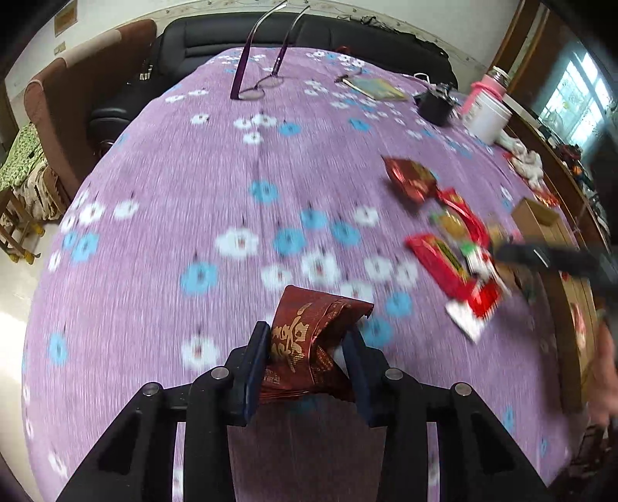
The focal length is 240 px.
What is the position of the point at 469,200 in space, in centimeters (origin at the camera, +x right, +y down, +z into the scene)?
(19.4, -7.7, 22.3)

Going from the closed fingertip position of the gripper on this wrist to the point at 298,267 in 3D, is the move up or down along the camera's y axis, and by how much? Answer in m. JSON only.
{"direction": "up", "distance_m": 0.034}

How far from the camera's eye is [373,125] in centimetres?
25.4

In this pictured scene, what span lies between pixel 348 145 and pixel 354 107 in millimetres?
118

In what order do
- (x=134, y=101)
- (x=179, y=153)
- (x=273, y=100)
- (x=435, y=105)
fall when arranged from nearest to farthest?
(x=179, y=153)
(x=273, y=100)
(x=435, y=105)
(x=134, y=101)

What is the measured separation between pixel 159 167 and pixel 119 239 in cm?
7.5

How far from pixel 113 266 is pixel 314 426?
0.157 metres

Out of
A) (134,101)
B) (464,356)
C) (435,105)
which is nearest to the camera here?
(464,356)

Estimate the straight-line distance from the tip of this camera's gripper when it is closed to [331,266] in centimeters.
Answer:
4.4

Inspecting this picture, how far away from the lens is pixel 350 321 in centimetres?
10.8

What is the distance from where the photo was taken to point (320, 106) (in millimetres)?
256

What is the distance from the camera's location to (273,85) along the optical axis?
0.901 feet

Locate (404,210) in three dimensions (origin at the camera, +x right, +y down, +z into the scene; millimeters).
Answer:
(86, -48, 189)

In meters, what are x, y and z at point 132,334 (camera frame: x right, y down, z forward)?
(-0.098, 0.039, 0.105)

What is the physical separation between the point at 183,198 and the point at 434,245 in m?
0.191

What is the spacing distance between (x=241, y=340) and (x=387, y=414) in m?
0.085

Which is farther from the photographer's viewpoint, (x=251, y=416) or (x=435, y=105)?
(x=435, y=105)

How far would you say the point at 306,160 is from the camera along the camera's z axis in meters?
0.196

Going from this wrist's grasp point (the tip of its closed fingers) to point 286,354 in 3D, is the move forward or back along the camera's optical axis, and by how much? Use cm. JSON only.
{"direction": "back", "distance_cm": 2.9}

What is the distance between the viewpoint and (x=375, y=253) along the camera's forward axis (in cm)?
16.3

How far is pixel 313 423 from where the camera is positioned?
0.348 feet

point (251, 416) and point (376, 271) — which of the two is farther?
point (376, 271)

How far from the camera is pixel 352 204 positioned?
0.181m

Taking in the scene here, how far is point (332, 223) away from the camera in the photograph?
0.552 ft

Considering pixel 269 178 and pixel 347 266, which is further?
pixel 269 178

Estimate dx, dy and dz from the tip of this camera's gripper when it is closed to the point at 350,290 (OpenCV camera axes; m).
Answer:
(0.029, -0.019, 0.016)
